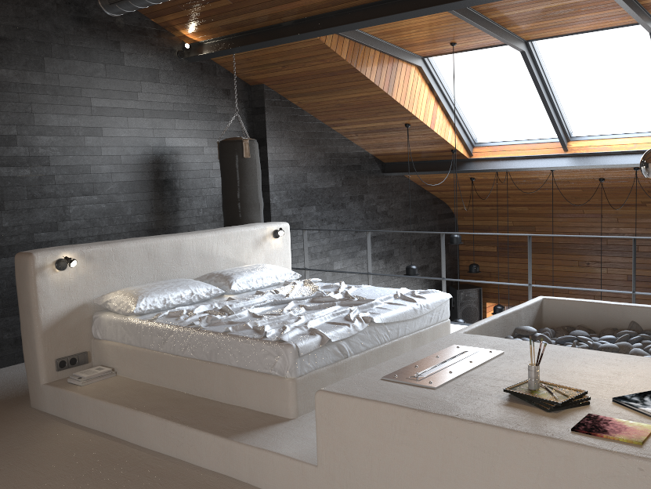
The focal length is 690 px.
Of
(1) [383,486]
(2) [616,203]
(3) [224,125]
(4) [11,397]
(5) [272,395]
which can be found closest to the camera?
(1) [383,486]

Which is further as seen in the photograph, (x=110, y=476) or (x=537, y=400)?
(x=110, y=476)

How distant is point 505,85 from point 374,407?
6227mm

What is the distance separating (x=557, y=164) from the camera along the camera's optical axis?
8.59 meters

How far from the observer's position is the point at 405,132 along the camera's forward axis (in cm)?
890

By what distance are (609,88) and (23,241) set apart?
6.27m

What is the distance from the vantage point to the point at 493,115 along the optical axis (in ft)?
29.0

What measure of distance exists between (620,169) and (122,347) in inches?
260

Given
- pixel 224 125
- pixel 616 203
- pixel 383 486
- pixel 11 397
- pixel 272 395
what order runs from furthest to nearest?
pixel 616 203
pixel 224 125
pixel 11 397
pixel 272 395
pixel 383 486

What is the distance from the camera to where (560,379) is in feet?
10.4

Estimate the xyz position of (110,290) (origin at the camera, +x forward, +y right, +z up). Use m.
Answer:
(5.20, -1.60, -0.34)

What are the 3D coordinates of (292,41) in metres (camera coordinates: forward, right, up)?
(6.70, -0.31, 1.94)

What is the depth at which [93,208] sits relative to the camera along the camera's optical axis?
673 centimetres

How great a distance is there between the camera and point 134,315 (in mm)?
4893

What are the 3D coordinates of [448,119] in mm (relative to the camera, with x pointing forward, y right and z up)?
(8901, 1576, 1599)

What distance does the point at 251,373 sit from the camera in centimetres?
404

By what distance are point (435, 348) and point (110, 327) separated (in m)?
2.40

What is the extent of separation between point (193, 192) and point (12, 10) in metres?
2.51

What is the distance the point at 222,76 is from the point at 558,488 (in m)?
6.53

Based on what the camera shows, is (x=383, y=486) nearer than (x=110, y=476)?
Yes

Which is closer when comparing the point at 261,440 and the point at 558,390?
the point at 558,390

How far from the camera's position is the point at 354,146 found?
31.7 ft

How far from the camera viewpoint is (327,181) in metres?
9.24
